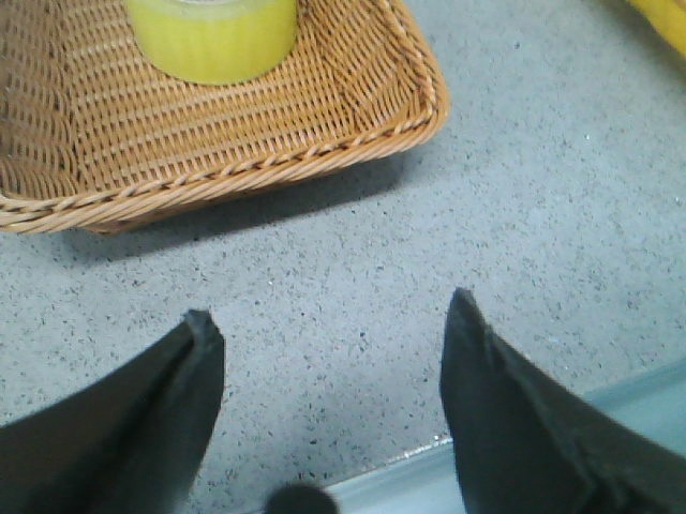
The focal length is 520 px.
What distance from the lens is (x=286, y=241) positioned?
0.312m

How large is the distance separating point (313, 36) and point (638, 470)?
1.187 ft

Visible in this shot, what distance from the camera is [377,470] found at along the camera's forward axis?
0.838 ft

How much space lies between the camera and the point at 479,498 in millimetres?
97

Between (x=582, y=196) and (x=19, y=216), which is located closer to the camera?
(x=19, y=216)

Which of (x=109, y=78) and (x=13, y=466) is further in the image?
(x=109, y=78)

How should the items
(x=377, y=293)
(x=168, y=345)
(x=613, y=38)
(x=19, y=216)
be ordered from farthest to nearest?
(x=613, y=38)
(x=377, y=293)
(x=19, y=216)
(x=168, y=345)

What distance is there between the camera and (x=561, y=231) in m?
0.324

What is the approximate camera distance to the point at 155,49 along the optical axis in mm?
335

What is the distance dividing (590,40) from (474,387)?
393 millimetres

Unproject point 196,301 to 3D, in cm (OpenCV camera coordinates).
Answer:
(-8.1, 3.8, 29.0)

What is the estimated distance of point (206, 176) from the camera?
0.827 feet

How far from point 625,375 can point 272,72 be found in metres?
0.284

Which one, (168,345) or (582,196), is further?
(582,196)

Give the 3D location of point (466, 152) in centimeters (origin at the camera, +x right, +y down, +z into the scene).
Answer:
(8.2, -5.4, 35.1)

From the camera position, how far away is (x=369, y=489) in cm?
25.1

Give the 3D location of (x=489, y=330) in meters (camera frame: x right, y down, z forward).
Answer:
(0.028, 0.019, 0.101)

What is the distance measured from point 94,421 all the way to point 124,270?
0.244 metres

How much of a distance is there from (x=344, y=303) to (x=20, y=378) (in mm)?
168

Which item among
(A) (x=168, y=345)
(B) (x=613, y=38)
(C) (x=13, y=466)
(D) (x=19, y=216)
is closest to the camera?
(C) (x=13, y=466)

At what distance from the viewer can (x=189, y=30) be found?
1.020ft

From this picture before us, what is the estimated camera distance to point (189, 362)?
9.3 cm

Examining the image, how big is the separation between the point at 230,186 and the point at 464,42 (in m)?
0.246
